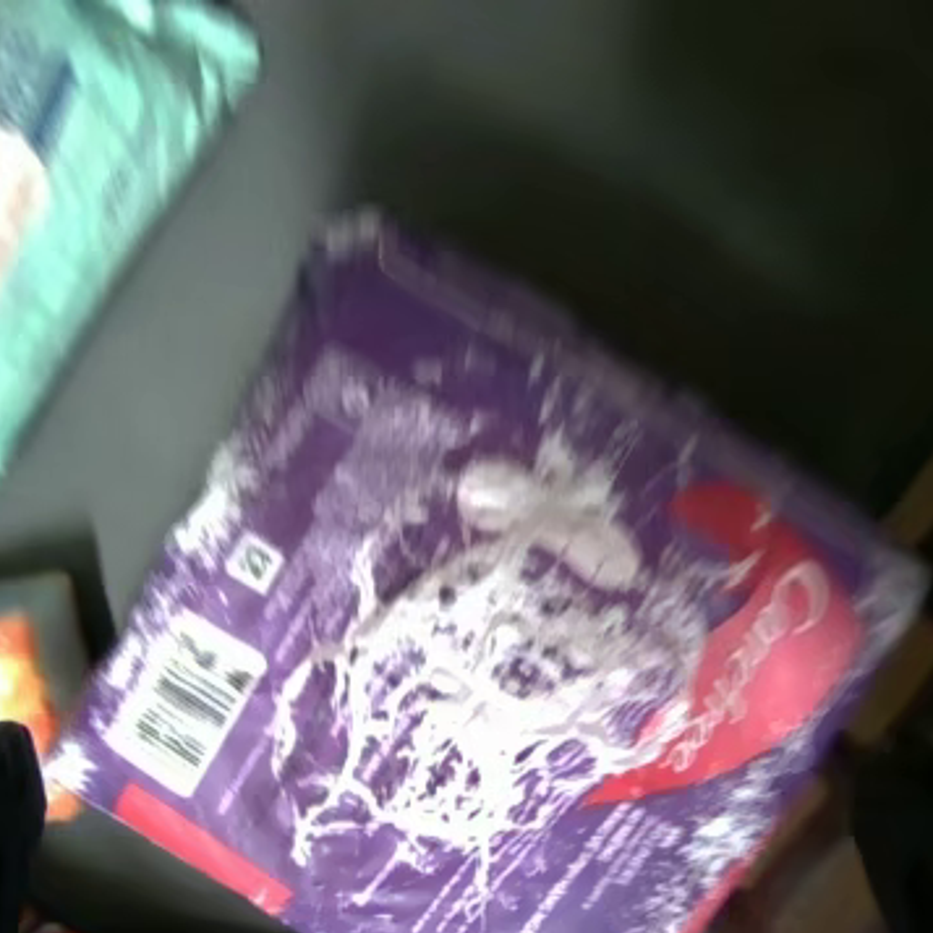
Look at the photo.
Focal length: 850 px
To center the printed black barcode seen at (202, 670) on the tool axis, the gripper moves 4.2 cm to the left and 2.6 cm down.
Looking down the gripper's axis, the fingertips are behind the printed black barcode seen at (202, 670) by 4.9 cm.
